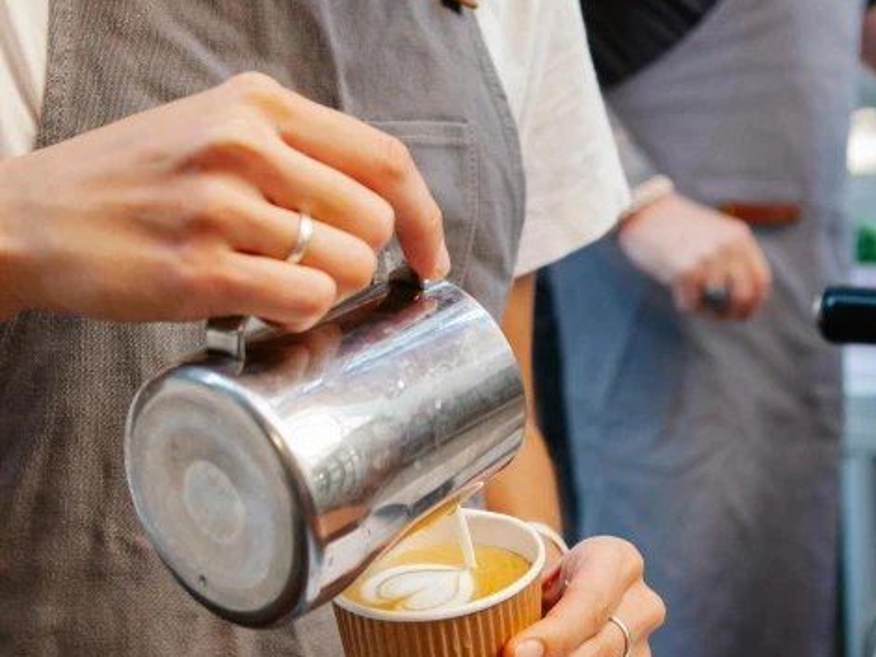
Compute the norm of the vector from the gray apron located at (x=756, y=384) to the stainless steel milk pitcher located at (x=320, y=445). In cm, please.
88.3 cm
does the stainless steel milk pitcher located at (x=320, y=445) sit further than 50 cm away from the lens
Yes
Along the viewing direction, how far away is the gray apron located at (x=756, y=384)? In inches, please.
59.5 in
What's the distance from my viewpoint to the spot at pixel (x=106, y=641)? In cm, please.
80.0 cm
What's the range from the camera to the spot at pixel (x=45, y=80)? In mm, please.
770 mm
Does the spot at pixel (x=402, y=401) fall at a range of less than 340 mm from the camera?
No
